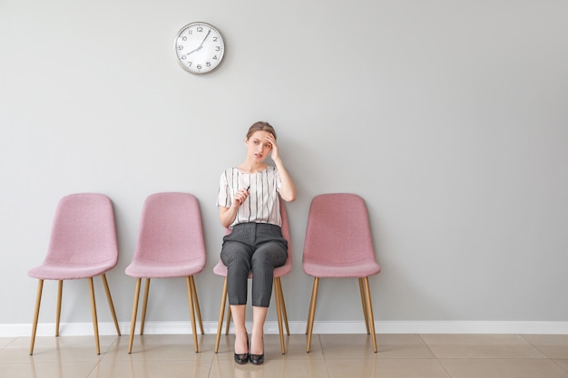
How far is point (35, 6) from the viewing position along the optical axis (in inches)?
124

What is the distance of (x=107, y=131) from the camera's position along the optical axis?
126 inches

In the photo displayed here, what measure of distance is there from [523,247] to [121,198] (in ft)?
8.38

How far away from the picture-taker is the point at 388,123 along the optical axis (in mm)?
3236

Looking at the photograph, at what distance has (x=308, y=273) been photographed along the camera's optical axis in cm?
292

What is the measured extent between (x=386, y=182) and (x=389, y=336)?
959 mm

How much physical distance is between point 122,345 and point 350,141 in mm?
1838

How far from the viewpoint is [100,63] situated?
3.19m

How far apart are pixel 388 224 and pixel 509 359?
1.01 meters

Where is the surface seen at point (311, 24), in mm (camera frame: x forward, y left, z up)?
(3188, -170, 1009)

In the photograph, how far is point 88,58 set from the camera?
3184 millimetres

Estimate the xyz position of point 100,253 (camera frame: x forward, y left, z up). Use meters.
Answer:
(3.18, 1.13, -0.40)

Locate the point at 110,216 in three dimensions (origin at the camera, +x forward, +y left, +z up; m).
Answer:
(3.19, 1.07, -0.17)

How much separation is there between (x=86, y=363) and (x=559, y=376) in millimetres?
2453

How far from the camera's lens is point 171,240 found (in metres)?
3.19

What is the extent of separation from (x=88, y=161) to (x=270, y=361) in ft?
5.39

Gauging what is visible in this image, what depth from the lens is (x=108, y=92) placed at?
3197 mm

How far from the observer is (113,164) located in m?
3.23
